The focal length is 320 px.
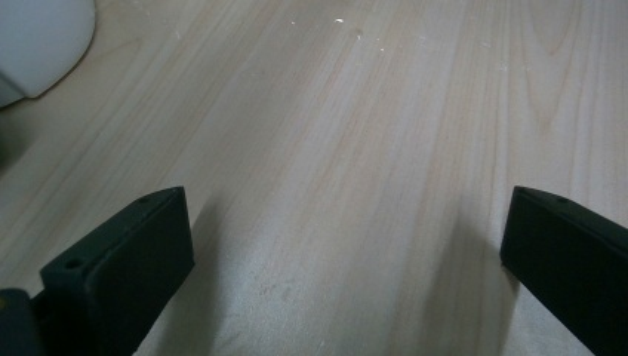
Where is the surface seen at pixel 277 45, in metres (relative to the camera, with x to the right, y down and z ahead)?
(-0.016, -0.057, 0.137)

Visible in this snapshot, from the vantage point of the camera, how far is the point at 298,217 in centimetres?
10.2

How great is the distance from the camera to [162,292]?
0.243 ft

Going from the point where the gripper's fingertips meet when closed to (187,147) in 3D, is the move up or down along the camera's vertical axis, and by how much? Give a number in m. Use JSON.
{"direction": "up", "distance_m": 0.018}

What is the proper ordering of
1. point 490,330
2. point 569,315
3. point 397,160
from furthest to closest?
point 397,160 → point 490,330 → point 569,315

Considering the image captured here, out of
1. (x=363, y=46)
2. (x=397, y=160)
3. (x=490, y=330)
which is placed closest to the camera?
(x=490, y=330)

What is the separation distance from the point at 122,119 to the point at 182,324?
0.254 feet

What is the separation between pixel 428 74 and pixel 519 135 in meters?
0.041

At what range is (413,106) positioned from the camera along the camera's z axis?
0.123 metres

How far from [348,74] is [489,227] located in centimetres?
7.6

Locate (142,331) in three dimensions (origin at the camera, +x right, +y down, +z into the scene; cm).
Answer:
(-3.7, 3.3, 6.8)

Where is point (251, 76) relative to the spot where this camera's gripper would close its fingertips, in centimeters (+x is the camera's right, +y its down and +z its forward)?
(-3.5, -4.8, 1.5)

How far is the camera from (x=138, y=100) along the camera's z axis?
123mm

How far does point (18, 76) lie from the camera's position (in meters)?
0.109

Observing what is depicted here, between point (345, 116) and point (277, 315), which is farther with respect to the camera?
point (345, 116)

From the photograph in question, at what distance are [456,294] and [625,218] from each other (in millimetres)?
63

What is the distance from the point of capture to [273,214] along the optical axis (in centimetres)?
10.3

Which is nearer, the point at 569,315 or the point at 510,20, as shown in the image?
the point at 569,315

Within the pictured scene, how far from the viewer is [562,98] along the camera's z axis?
125 mm

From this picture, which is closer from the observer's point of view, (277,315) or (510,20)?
(277,315)

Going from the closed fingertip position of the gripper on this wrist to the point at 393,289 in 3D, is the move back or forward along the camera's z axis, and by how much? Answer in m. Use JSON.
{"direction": "back", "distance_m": 0.021}

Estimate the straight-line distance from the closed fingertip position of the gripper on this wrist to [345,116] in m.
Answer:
0.031

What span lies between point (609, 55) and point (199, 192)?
17.6 cm

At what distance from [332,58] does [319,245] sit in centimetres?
7.9

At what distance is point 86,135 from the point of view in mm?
115

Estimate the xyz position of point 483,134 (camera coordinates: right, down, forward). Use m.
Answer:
(0.062, -0.016, 0.117)

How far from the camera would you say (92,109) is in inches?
4.74
